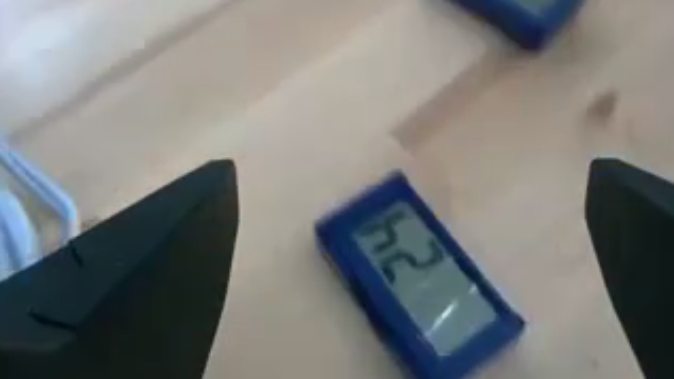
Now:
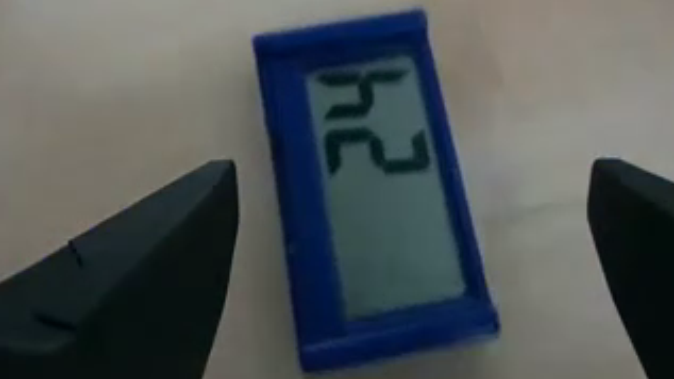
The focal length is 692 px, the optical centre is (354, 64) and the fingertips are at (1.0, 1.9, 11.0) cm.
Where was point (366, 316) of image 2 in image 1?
[451, 354]
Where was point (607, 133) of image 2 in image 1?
[531, 198]
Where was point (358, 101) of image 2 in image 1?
[387, 237]
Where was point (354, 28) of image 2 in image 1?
[365, 195]
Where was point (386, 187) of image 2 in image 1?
[427, 278]
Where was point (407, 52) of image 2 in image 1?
[400, 198]
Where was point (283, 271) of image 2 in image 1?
[386, 353]
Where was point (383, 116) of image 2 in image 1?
[405, 239]
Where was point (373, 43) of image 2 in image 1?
[380, 200]
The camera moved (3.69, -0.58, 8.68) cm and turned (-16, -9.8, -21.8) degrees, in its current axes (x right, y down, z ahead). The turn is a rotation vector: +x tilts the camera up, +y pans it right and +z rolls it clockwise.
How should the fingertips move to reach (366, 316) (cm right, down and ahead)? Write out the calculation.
In image 1: (451, 354)
Lens distortion: small
With the camera's turn undone = (451, 354) rotated by (16, 9.8, 21.8) degrees = (486, 190)
Shift in y = 190 - 316 = -126 px
Pixels from centre = 190 - 64 = 126 px
Depth = (focal length * move down - pixels from centre * move ahead) / shift = (692 * (-0.58) - 126 * 8.68) / (-126) = (-401.36 - 1093.68) / (-126) = -1495.04 / (-126) = 11.9 cm
Right of the camera = (x - centre x) * depth / focal length = (366 - 354) * 11.9 / 692 = 0.2 cm
Down from the camera = (y - centre y) * depth / focal length = (316 - 64) * 11.9 / 692 = 4.3 cm
Offset = (right, down, depth) - fingertips = (0.2, 4.3, 11.9) - (1.0, 1.9, 11.0) = (-0.8, 2.4, 0.9) cm
Would the fingertips close on that exact spot? no
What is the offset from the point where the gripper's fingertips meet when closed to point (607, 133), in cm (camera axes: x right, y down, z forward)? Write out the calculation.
In image 1: (531, 198)
Lens distortion: small
With the camera's turn undone = (531, 198) rotated by (16, 9.8, 21.8) degrees = (626, 89)
Shift in y = 89 - 133 = -44 px
Pixels from centre = 89 - 64 = 25 px
Depth = (focal length * move down - pixels from centre * move ahead) / shift = (692 * (-0.58) - 25 * 8.68) / (-44) = (-401.36 - 217) / (-44) = -618.36 / (-44) = 14.1 cm
Right of the camera = (x - centre x) * depth / focal length = (607 - 354) * 14.1 / 692 = 5.2 cm
Down from the camera = (y - centre y) * depth / focal length = (133 - 64) * 14.1 / 692 = 1.4 cm
Offset = (right, down, depth) - fingertips = (5.2, 1.4, 14.1) - (1.0, 1.9, 11.0) = (4.2, -0.5, 3.1) cm
Would the fingertips close on that exact spot? no
